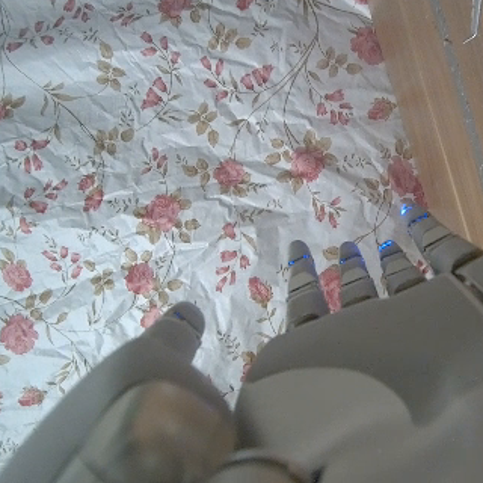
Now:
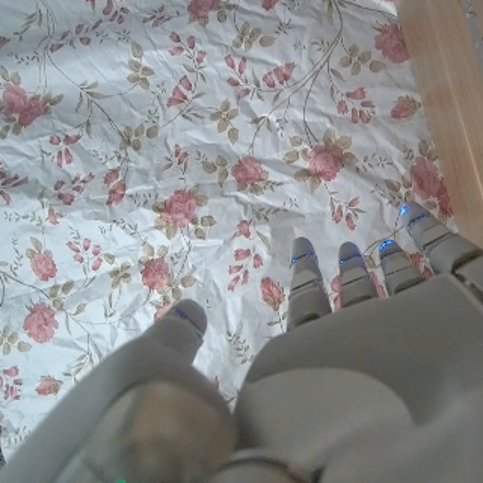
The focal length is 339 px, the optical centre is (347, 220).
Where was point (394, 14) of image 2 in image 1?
[369, 17]
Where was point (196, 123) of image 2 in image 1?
[174, 125]
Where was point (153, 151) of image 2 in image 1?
[129, 155]
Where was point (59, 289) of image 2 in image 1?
[36, 298]
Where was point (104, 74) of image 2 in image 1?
[71, 75]
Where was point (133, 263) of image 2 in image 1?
[116, 269]
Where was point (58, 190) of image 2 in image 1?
[29, 198]
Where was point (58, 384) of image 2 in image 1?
[42, 394]
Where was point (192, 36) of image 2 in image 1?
[165, 37]
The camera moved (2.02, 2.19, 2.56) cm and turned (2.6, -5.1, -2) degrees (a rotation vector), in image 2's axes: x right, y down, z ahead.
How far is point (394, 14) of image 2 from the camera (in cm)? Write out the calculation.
Same point in image 1: (369, 17)
Lens distortion: small, but non-square pixels can throw off triangulation
Depth by eye ≈ 54.1 cm
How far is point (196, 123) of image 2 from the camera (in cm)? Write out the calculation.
Same point in image 1: (174, 125)
Lens distortion: small, but non-square pixels can throw off triangulation
Depth by eye ≈ 55.5 cm
